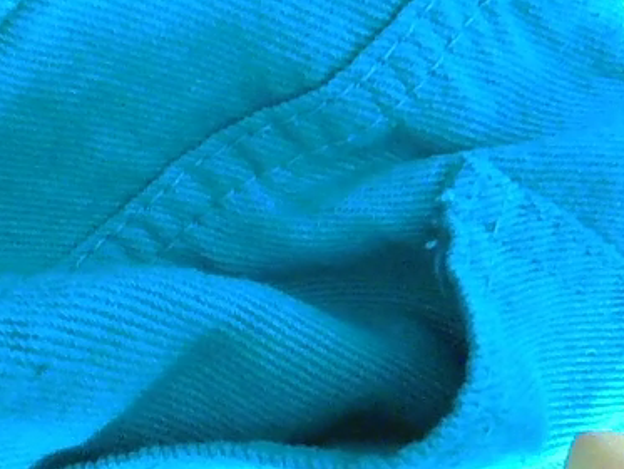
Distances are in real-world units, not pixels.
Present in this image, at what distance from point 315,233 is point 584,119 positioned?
5.5cm

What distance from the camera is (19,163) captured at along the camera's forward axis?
0.352 feet

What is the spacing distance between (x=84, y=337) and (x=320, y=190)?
50mm

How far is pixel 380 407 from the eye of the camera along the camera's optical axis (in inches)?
4.21

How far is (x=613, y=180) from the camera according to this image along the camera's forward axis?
0.388 feet

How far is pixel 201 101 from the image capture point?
0.368ft

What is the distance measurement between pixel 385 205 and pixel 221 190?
0.03 meters

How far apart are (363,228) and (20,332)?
0.192ft

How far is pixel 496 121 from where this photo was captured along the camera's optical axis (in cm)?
12.1

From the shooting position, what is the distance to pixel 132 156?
0.368 feet

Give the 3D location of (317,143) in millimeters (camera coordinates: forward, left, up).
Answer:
(115, -1, 16)

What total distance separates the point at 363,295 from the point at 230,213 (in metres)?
0.03

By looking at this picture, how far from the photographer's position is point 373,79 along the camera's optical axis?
0.369 ft

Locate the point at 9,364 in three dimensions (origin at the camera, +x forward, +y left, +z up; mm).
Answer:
(78, 37, -16)

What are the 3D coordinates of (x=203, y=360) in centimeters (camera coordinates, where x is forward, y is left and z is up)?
(9.3, 1.5, -1.8)

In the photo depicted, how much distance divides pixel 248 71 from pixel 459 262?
47 millimetres

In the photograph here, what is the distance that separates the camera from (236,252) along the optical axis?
0.369 feet

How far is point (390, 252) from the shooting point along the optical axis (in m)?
0.12
